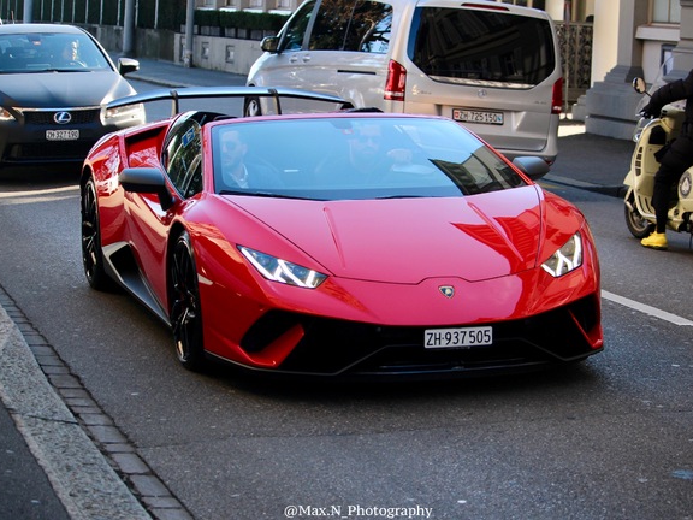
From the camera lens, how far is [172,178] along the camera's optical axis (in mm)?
8782

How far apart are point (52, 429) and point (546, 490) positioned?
6.83 feet

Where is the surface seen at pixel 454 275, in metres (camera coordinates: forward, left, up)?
(7.18, -0.48, -0.07)

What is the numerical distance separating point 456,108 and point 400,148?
25.0ft

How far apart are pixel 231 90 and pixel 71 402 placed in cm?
353

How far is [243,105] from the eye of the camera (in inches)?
417

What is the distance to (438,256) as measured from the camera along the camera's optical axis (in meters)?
7.29

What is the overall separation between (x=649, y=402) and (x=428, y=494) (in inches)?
70.3

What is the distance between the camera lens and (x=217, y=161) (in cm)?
824

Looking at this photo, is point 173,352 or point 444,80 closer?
point 173,352

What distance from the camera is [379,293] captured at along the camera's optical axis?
7.03 m

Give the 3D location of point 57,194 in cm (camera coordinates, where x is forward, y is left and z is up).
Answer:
(1624, 292, 66)

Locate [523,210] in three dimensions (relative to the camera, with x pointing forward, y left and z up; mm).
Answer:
(7929, -872, 245)

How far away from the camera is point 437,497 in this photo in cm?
565

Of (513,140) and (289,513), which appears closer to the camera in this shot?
(289,513)

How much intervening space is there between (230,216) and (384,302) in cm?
102

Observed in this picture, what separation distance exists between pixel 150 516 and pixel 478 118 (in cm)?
1111

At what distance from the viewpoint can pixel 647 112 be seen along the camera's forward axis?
12.9 meters

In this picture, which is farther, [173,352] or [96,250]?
[96,250]

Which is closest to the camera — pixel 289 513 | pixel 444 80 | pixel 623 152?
pixel 289 513

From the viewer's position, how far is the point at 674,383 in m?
7.52

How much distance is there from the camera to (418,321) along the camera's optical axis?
6.94 meters

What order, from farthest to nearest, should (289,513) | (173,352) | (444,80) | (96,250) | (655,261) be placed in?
(444,80) → (655,261) → (96,250) → (173,352) → (289,513)
